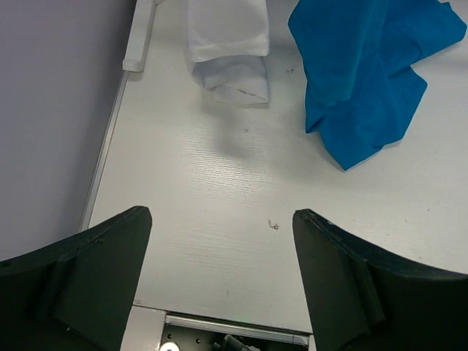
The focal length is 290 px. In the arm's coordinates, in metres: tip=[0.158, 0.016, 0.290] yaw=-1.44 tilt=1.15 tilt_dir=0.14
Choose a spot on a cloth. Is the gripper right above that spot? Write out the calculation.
Cloth: pixel (227, 31)
Going straight down, the gripper lands at: (232, 242)
Offset right in the image: about -0.001 m
Offset up in the image: about 0.188 m
Image right, in the arm's axes = (cos(yaw), sin(yaw)) = (cos(-1.44), sin(-1.44)) = (0.130, -0.991)
Image up, in the arm's axes = (-sin(yaw), cos(yaw)) = (0.991, 0.130)
Move = offset right * image right + offset up * image up = -0.001 * (0.130, -0.991) + 0.188 * (0.991, 0.130) = (0.186, 0.025) m
New position = tip + move = (0.158, 0.016) + (0.186, 0.025) = (0.344, 0.041) m
Length of the move = sqrt(0.186^2 + 0.025^2) = 0.188 m
Lined up (within 0.02 m)? 0.188 >= 0.02, so no
